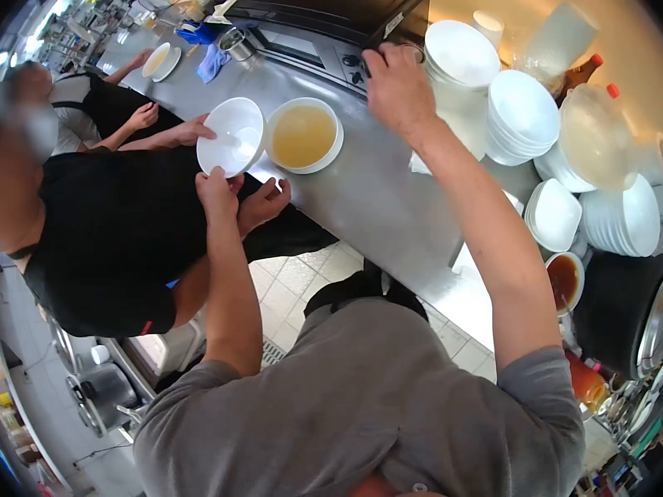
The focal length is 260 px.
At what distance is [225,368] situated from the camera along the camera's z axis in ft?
0.90

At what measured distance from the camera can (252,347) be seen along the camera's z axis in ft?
1.26

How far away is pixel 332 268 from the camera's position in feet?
5.33

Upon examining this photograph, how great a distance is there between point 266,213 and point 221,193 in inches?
4.90

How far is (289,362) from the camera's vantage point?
0.27 metres

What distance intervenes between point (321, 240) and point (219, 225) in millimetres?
953

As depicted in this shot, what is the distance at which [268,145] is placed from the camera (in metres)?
0.59

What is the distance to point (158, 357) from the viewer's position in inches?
47.00

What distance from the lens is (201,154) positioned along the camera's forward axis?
0.48 meters

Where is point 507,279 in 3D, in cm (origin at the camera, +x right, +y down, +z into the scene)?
(21.0, 3.7, 25.1)

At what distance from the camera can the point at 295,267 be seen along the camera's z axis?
168.9cm

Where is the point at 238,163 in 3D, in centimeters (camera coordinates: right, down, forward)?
(-20.6, -18.6, 51.4)

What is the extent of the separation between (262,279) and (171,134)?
4.516 feet

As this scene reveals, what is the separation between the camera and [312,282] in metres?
1.67

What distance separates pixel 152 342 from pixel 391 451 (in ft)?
5.38

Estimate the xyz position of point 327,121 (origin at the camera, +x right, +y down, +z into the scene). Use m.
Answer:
(-0.010, -0.293, 0.535)
